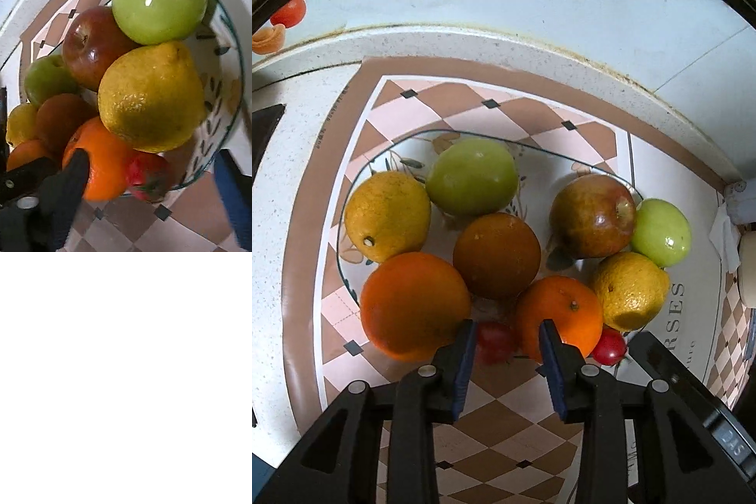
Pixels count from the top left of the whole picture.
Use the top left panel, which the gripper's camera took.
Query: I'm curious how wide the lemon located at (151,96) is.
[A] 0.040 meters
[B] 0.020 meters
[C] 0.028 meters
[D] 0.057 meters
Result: [D]
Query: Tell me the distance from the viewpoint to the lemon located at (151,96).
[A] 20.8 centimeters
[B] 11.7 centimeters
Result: [B]
